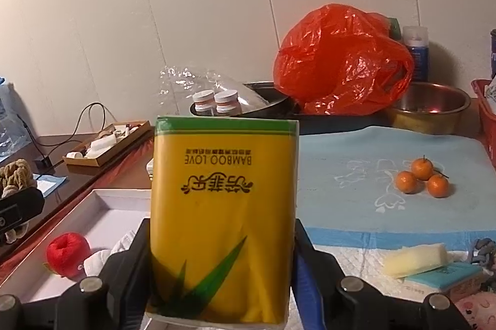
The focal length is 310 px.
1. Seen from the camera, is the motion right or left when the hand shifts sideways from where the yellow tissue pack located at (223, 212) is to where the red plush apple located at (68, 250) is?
left
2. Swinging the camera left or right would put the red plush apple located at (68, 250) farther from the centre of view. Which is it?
right
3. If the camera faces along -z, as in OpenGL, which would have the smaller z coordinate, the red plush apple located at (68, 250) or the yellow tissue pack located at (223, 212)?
the red plush apple
